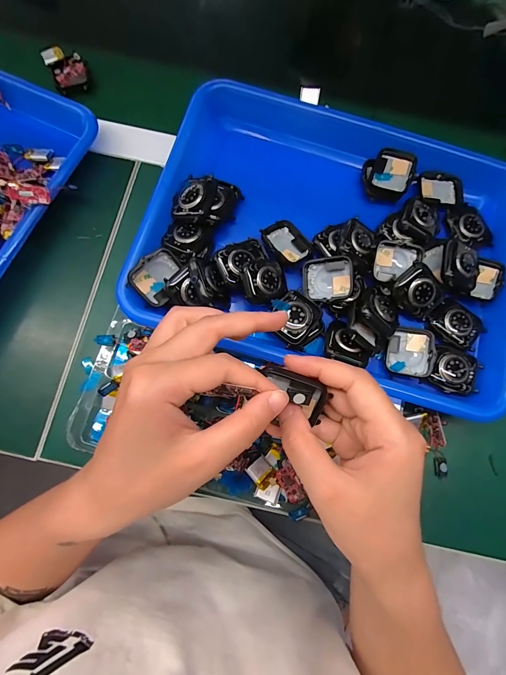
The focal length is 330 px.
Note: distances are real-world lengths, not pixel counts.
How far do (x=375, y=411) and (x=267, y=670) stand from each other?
17.1 centimetres

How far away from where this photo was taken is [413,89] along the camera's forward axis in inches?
38.50

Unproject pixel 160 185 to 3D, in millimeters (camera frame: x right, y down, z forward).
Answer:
(-78, -129, 277)

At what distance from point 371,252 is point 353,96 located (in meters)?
0.957

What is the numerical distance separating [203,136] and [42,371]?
25.4cm

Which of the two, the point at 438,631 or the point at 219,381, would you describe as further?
the point at 438,631

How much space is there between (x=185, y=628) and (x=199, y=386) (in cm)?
17.0

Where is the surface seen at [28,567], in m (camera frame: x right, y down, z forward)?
(-0.153, 0.157, 0.223)

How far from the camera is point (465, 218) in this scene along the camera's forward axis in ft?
0.995

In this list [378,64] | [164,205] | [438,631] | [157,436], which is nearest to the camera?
[157,436]

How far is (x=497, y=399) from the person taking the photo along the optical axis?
25.6 centimetres

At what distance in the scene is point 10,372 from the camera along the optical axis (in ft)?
0.946

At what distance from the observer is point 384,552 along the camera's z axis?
16.5 centimetres

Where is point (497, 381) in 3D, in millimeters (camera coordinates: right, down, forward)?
(197, 35, 263)

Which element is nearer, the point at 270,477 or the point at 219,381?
the point at 219,381

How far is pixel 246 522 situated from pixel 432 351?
0.284 metres

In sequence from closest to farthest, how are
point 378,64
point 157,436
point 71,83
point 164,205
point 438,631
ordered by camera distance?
1. point 157,436
2. point 438,631
3. point 164,205
4. point 71,83
5. point 378,64

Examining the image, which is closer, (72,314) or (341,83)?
(72,314)

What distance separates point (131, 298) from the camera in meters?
0.261

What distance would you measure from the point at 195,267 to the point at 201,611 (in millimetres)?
246

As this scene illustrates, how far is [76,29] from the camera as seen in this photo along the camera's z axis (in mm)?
882

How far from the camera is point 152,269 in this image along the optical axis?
26.5 centimetres

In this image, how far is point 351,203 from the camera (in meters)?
0.316
